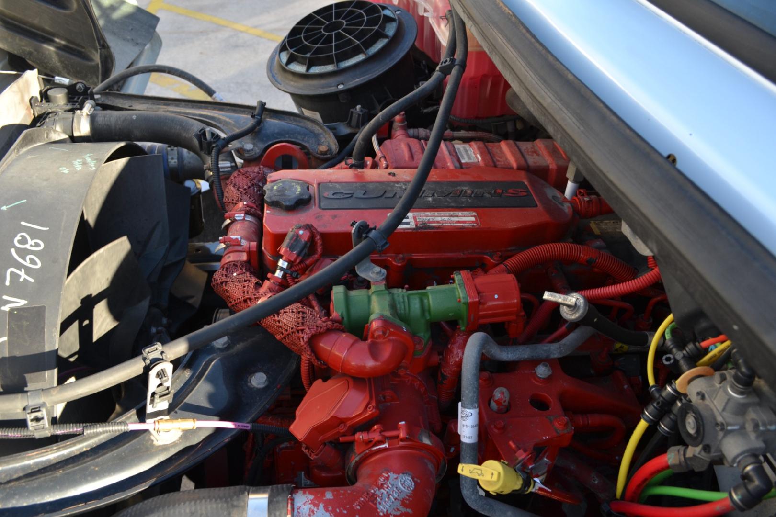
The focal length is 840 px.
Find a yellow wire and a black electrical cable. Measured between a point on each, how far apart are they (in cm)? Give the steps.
Yellow wire: pixel (629, 455), depth ≈ 144.6 cm
Black electrical cable: pixel (406, 104), depth ≈ 176.7 cm
Difference in the image plane ≈ 76.8 cm
Depth difference = 176.7 - 144.6 = 32.1 cm
Total distance = sqrt(difference in the image plane^2 + depth difference^2) = sqrt(76.8^2 + 32.1^2) = 83.2 cm
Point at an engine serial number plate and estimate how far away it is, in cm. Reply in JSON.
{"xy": [439, 219], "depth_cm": 165.2}
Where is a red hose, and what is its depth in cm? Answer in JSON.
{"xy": [565, 256], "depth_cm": 163.1}
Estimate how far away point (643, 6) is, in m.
1.40
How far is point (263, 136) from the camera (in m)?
2.05
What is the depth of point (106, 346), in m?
1.62
